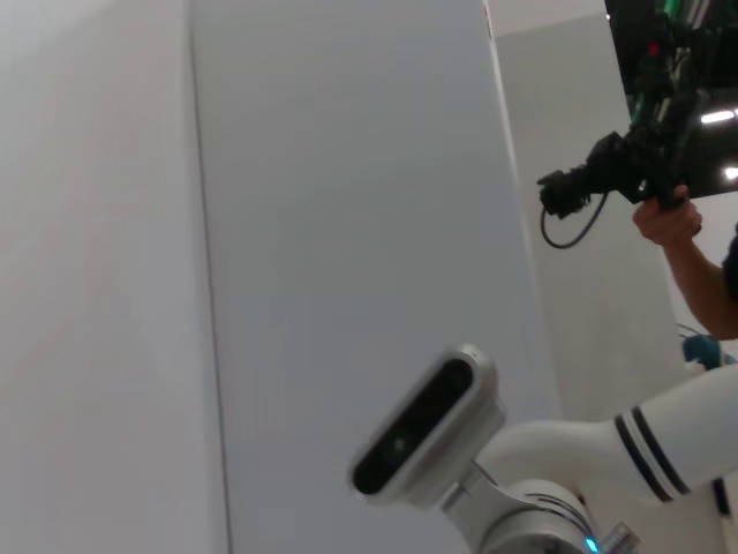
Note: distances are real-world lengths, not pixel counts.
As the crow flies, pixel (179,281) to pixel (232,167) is 17.3 cm.
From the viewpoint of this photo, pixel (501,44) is 243.2 cm away.
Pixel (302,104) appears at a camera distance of 87.4 cm.
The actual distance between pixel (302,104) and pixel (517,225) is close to 30.4 cm.
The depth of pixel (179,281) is 78.6 cm.
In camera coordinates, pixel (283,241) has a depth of 84.7 cm.
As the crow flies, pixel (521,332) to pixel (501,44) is 189.6 cm.
